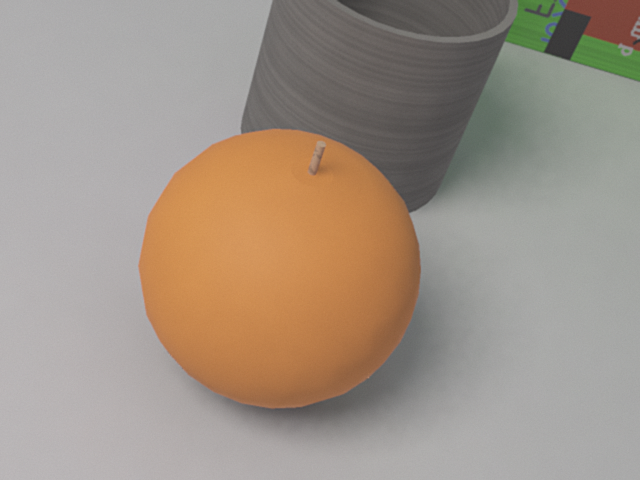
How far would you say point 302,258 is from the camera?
0.28 meters

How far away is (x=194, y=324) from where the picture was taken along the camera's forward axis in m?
0.28

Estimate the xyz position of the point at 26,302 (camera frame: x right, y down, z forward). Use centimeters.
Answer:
(-9.1, 1.9, 33.2)

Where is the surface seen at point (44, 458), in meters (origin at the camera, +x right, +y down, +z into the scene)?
(-0.076, 0.060, 0.295)

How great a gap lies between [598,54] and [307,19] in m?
0.21

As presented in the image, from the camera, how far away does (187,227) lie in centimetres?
28.5

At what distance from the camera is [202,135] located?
0.41 metres

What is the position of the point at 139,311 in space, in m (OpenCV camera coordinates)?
(-0.057, 0.023, 0.341)

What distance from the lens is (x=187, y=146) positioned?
1.323 feet

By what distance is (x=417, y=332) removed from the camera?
14.38 inches

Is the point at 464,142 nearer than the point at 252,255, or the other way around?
the point at 252,255

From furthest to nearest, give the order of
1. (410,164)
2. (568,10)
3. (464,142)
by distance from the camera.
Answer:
(568,10) → (464,142) → (410,164)

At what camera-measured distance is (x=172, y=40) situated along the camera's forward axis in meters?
0.45

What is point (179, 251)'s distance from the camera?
11.23 inches

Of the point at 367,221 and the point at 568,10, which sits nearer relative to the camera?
the point at 367,221

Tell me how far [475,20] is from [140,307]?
16.8 cm

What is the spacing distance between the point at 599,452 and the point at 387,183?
0.388 ft

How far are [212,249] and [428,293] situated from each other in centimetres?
12.2

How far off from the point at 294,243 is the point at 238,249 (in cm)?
1.5

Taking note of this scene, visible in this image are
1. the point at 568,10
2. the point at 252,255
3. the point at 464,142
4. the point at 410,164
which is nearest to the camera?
the point at 252,255

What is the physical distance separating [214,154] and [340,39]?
0.248 ft

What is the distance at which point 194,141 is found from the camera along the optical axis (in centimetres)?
40.6
